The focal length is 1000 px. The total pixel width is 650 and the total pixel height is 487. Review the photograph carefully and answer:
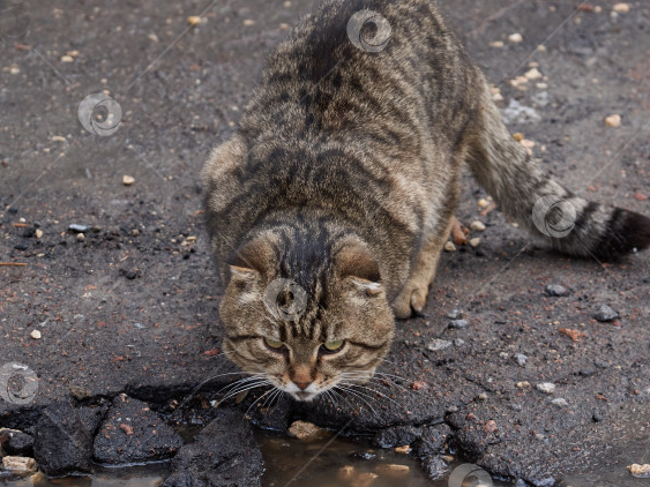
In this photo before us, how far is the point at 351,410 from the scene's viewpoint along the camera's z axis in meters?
4.47

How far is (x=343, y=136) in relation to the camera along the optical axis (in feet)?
15.2

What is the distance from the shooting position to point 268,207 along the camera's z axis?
4444 millimetres

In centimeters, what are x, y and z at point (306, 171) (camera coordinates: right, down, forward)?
(-8, -32, 446)

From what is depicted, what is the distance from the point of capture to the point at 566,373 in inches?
181

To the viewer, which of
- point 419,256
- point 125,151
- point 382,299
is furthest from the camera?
point 125,151

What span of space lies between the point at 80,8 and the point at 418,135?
11.7 feet

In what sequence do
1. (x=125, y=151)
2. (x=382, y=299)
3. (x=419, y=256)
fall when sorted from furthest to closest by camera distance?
1. (x=125, y=151)
2. (x=419, y=256)
3. (x=382, y=299)

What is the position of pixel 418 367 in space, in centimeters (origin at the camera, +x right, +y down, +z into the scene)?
(44, 58, 468)

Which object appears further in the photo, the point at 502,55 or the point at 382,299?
the point at 502,55

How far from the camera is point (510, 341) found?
15.8 feet

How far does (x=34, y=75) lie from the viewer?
6.81 m

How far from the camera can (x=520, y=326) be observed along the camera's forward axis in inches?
193

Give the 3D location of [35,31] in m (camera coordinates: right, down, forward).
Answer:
(-2.06, -1.51, 7.16)

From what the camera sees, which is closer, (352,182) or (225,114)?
(352,182)

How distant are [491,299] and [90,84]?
10.5ft

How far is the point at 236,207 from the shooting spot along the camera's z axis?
4561 millimetres

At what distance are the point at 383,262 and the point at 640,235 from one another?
1510mm

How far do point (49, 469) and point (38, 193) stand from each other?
2.09 m

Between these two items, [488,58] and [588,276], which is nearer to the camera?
[588,276]

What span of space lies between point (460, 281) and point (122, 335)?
1771mm

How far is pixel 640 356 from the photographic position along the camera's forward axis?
15.5ft

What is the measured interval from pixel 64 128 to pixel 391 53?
96.1 inches
